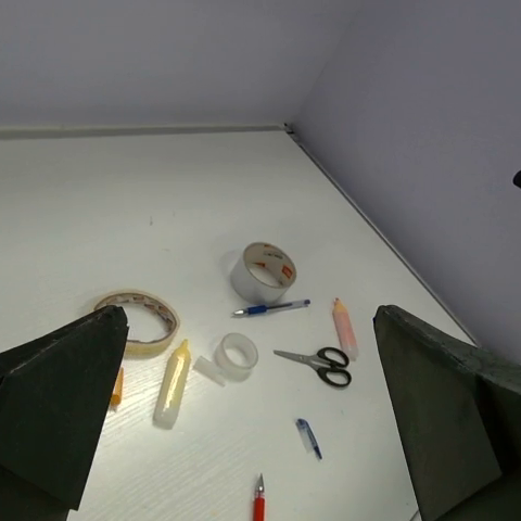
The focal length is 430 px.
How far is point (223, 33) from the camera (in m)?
0.718
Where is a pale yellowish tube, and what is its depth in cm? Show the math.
Position in the image: (169, 398)
Edge pixels: (162, 426), (184, 340)
Size in the image = sqrt((184 - 162)^2 + (426 - 340)^2) = 89 px
Physical size ≈ 10.0 cm
Distance from the camera = focal length * physical size / size in the image = 430 * 10.0 / 89 = 48.3 cm
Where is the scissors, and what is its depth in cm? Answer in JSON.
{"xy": [326, 366], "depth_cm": 58.8}
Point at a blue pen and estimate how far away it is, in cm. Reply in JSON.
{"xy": [256, 309], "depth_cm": 58.9}
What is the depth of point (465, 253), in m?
0.819
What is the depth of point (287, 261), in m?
0.633
